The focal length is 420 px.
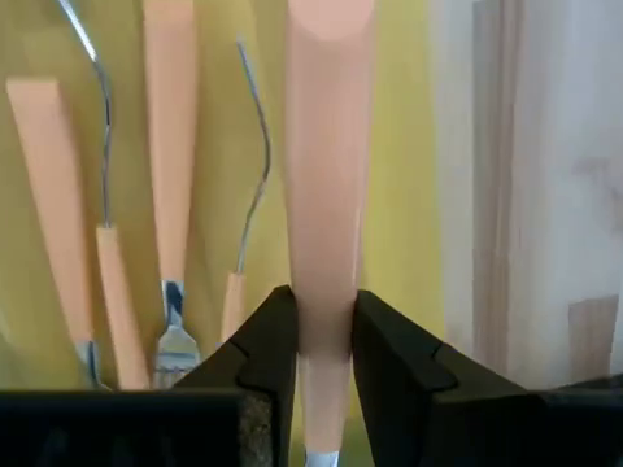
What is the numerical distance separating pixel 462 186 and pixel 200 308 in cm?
14.0

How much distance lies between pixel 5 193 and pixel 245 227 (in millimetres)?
104

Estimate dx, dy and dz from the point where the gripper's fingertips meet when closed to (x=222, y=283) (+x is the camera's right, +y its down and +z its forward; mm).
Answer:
(-46, 5, 92)

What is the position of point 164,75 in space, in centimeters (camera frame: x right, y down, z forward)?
(-5.7, -6.1, 15.9)

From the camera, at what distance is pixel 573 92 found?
0.660ft

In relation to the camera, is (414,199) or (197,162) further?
(414,199)

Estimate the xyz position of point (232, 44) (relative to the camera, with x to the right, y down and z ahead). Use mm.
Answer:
(-32, -76, 168)

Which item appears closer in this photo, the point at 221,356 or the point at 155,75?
the point at 221,356

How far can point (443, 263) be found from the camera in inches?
8.69

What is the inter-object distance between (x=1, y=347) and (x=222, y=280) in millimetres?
110

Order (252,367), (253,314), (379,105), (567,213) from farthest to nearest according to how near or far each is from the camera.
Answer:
(567,213) > (379,105) > (253,314) > (252,367)

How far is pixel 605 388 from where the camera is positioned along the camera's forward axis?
26.2cm

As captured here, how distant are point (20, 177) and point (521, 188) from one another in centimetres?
23.0

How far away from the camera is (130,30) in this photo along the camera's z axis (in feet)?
0.518

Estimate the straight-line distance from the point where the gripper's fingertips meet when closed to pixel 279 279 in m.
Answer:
0.098

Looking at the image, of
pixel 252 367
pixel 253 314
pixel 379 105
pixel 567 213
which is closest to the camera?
pixel 252 367

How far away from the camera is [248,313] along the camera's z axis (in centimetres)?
20.9

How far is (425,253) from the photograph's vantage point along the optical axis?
0.217 m

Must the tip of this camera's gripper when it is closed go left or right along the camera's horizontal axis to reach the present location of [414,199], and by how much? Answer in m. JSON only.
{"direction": "right", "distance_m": 0.046}

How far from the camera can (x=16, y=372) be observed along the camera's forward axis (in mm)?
195

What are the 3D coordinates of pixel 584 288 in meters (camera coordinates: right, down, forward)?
(0.151, 0.031, 0.242)

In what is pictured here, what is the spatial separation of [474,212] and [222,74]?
13.6 cm

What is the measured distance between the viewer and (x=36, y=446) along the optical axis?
3.4cm

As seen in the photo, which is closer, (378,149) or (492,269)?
(378,149)

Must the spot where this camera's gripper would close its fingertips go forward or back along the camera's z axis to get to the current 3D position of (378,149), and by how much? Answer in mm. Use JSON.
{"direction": "forward", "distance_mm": 85}

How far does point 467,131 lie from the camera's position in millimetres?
199

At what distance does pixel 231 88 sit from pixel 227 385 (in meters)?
0.142
